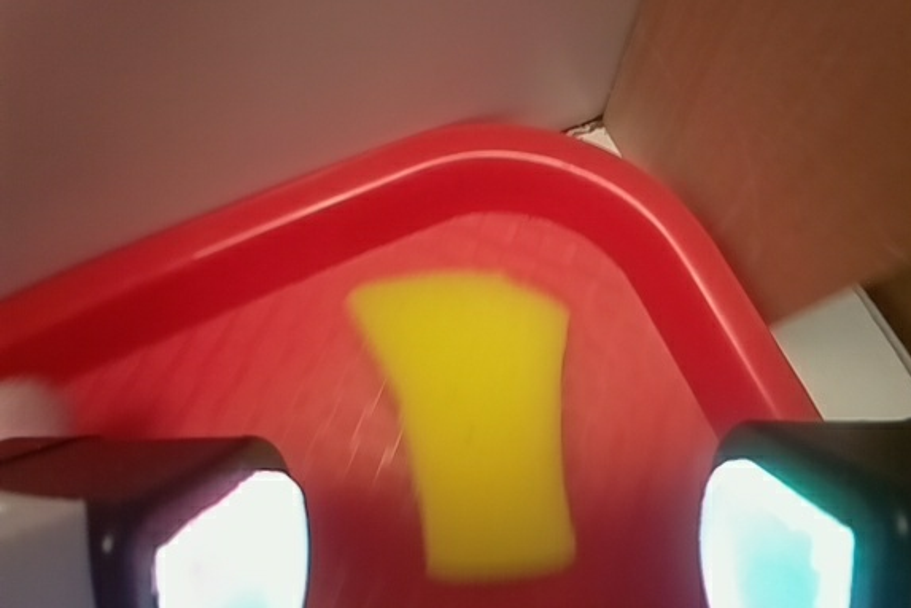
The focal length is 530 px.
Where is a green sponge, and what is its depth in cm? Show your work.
Position in the image: (469, 428)
Endpoints: (456, 273), (467, 580)
Size in the image = √((467 − 456)² + (580 − 273)²) = 307 px
Real size ≈ 7.1 cm
Depth = focal length × real size ÷ size in the image = 530 × 7.1 ÷ 307 = 12.3 cm
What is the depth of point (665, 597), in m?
0.11
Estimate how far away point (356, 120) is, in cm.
12.6
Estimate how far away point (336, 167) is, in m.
0.13
